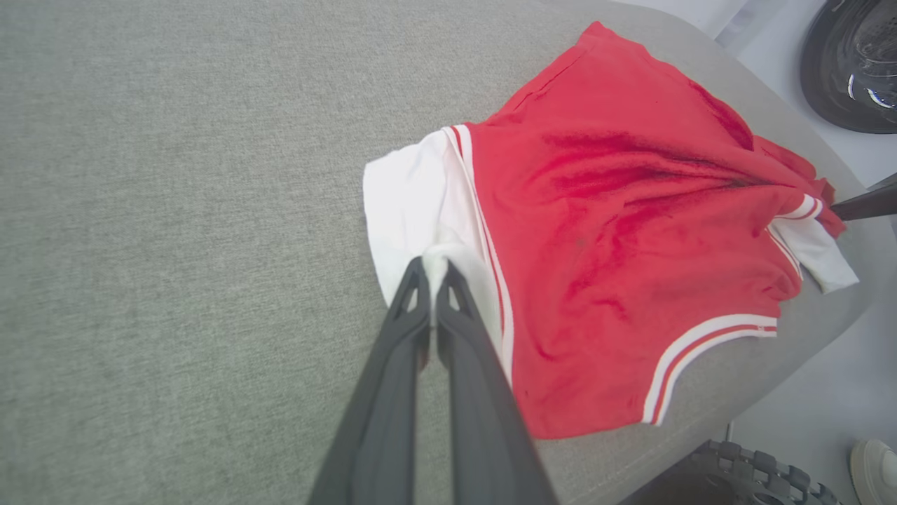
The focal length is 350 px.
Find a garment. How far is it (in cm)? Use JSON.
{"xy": [631, 219], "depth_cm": 23.5}
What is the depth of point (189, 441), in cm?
12.7
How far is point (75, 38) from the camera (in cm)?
20.2
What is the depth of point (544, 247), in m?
0.203
